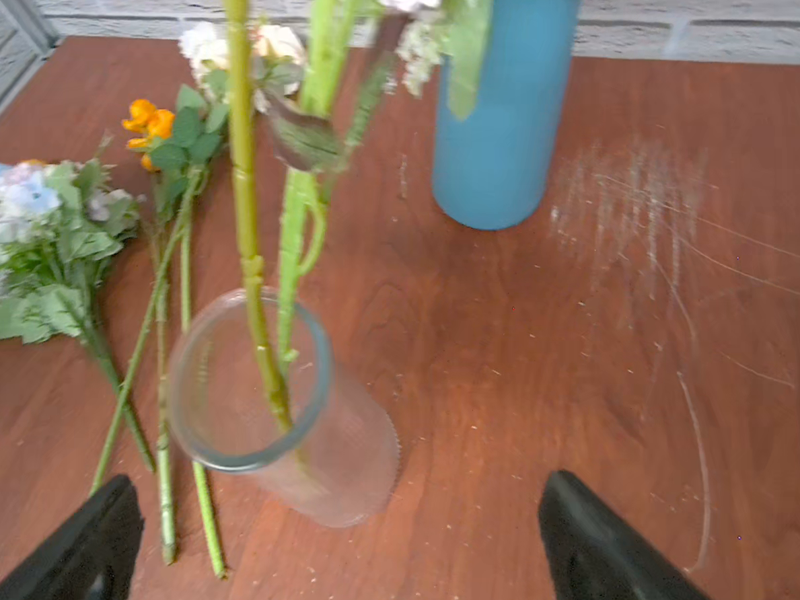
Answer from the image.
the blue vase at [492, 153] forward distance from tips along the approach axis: 0.258 m.
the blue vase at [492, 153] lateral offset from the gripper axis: 0.116 m to the right.
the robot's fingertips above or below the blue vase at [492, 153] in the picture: Below.
